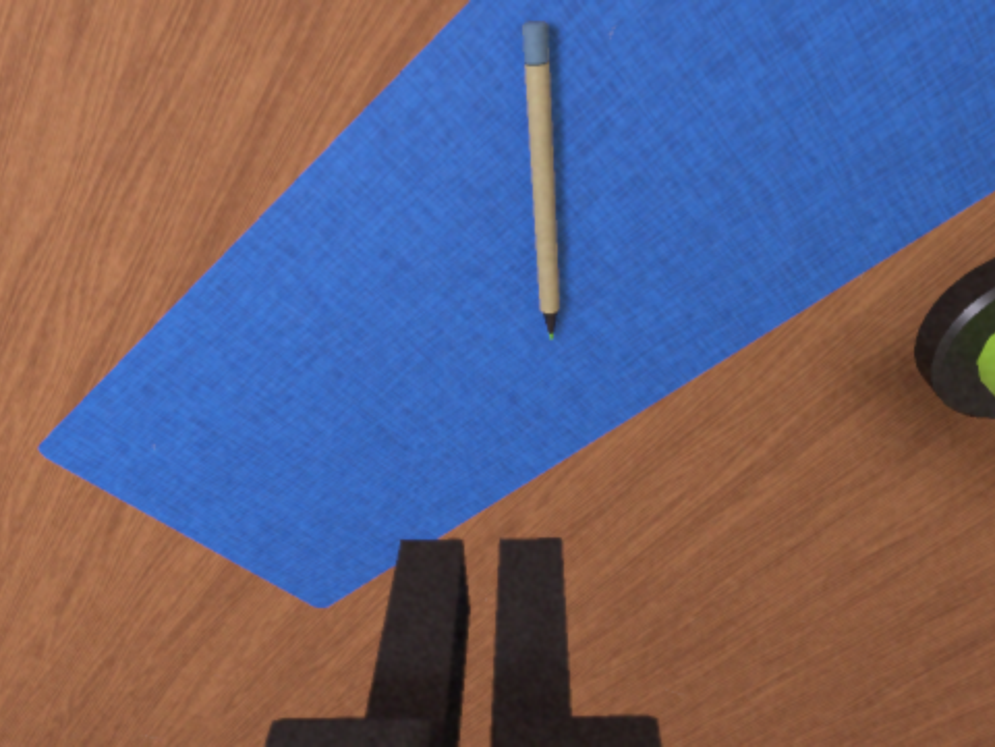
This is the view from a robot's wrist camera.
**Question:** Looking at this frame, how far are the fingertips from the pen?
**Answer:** 193 millimeters

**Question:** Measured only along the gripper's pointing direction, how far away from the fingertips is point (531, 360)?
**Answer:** 205 millimeters

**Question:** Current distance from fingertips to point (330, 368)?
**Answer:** 241 millimeters

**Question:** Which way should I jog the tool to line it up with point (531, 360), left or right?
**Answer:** right

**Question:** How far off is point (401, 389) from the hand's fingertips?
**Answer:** 237 millimeters

